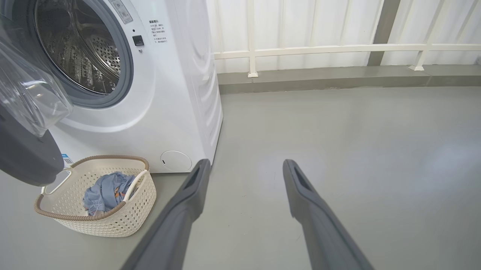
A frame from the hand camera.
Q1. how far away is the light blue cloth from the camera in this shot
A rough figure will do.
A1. 49 cm

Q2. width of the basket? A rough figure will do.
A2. 31 cm

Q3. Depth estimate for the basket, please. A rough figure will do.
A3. 52 cm

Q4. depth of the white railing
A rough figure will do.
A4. 108 cm

